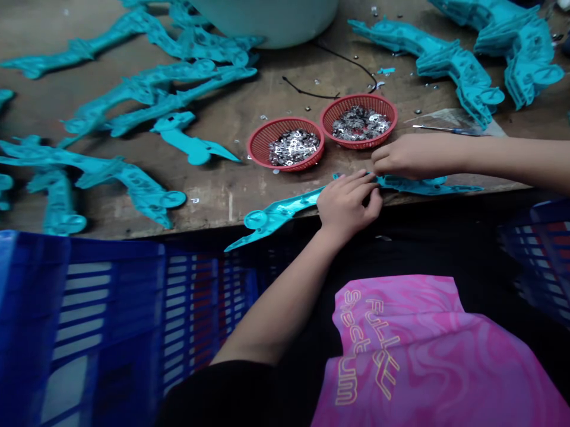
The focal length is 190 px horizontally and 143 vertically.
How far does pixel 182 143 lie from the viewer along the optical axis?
1.652 ft

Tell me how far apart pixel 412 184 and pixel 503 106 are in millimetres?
272

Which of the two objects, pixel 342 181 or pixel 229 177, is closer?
pixel 342 181

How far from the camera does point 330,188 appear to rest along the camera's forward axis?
11.97 inches

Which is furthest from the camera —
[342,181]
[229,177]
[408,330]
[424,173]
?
[229,177]

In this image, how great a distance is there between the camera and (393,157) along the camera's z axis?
0.202 m

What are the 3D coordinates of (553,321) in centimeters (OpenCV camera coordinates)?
(47.7, 27.9, 19.4)

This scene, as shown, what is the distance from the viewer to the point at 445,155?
167 mm

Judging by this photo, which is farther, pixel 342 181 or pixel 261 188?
pixel 261 188

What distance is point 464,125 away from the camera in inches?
10.05

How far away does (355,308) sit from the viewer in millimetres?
227

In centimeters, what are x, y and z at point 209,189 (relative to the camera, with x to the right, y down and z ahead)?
(-13.3, -6.3, 47.7)

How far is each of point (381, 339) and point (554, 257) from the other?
34.6 cm

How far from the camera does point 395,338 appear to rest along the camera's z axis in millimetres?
175

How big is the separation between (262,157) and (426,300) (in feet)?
1.378

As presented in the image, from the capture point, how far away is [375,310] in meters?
0.205

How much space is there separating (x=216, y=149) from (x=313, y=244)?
31.7 cm

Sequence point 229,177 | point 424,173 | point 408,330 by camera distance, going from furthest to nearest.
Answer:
point 229,177
point 424,173
point 408,330

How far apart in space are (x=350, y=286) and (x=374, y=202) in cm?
16.7

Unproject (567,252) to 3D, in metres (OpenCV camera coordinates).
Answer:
(0.427, 0.088, 0.154)

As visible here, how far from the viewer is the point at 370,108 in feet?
1.097

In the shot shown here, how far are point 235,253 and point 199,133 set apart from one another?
430 millimetres

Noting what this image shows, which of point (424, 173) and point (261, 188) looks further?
point (261, 188)
